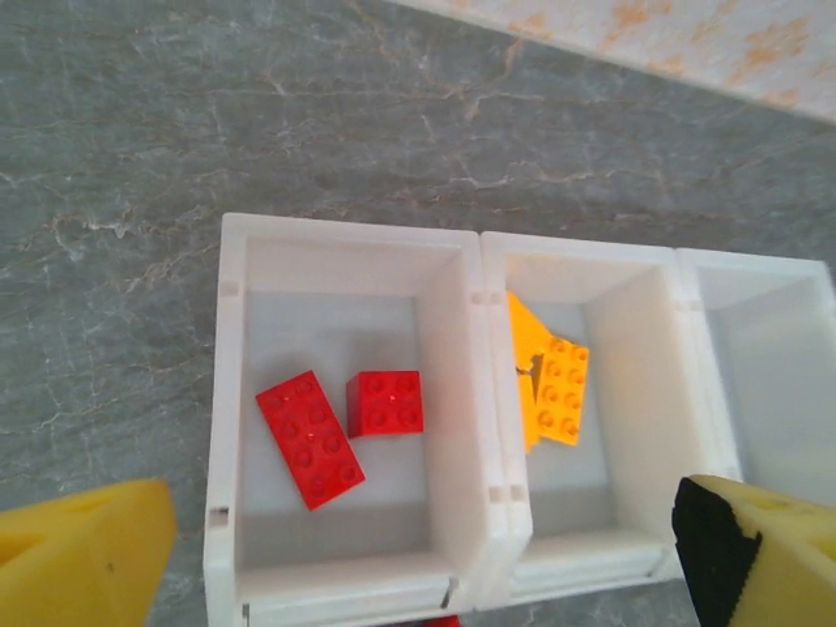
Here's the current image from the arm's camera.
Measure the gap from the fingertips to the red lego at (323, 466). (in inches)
The gap is 6.8 in.
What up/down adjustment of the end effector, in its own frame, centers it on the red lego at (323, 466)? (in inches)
It's 4.2 in down.
